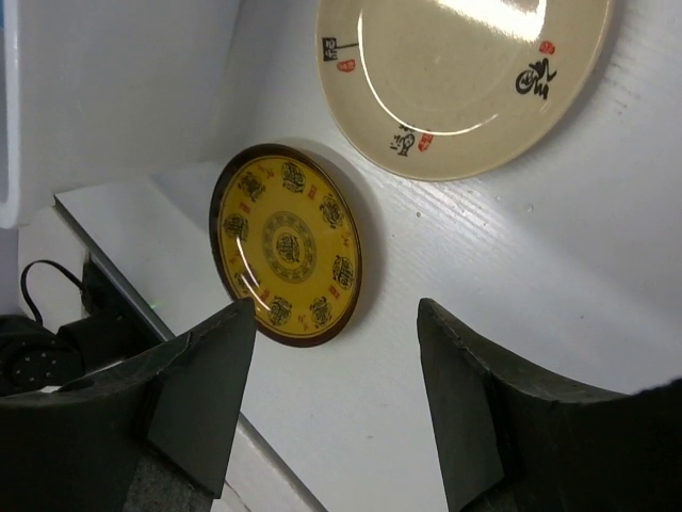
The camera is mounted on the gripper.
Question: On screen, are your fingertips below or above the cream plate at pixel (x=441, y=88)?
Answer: below

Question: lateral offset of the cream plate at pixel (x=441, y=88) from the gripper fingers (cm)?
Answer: 5.3 centimeters right

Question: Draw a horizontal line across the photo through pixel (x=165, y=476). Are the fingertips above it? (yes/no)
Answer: yes

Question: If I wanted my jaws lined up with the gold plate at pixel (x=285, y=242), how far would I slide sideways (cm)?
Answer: 4.5 centimeters left

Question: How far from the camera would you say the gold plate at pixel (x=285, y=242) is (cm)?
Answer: around 31.8 centimeters

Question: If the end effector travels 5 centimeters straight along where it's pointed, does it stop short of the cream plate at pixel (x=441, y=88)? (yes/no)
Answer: yes

